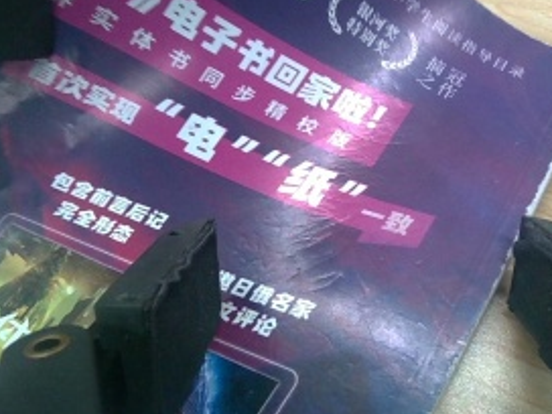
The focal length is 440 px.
Question: Answer this for the image: the spot at 518,285 closer to the camera than the glossy purple cover at 283,181? True or false?
Answer: true

Question: I'd like to know which is nearer the camera: the spot at 242,402 or the spot at 285,141. Tell me briefly.
Answer: The spot at 242,402.

Question: How far does the camera sit from the spot at 230,266 in cm? Tell me briefly.
Answer: Looks like 10.9 cm.

